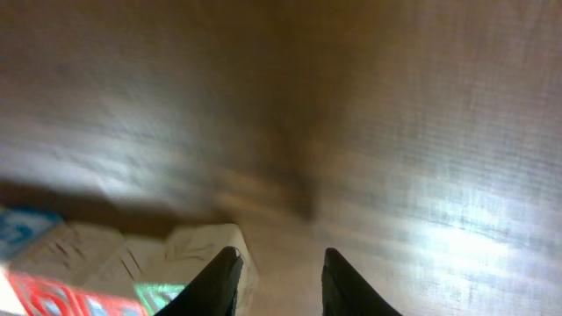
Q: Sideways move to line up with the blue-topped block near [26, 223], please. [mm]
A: left: 118 mm
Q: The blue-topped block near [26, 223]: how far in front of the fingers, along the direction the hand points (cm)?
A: 3.4 cm
